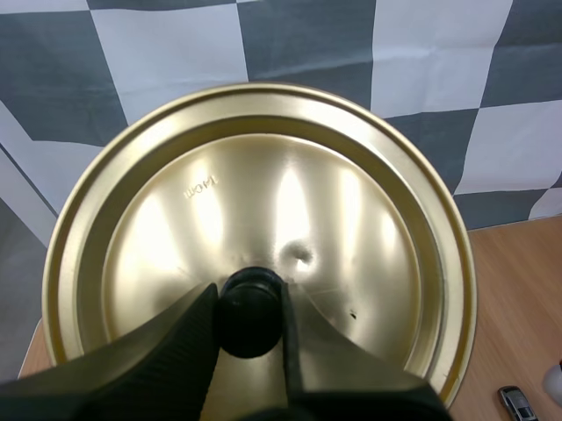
Between the black knob at x=248, y=324 and pixel x=121, y=223, the more distant from the lens is pixel x=121, y=223.
In this image, the depth of pixel x=507, y=308 is roughly 19.9 inches.
The depth of pixel x=111, y=280 is 6.0 inches.
The camera's distance to pixel x=108, y=325 comes out to 5.9 inches.
The camera's distance to pixel x=121, y=261 comes out to 6.0 inches.
Pixel x=377, y=316 lies at a distance from the black knob at x=248, y=324 of about 2.4 inches.
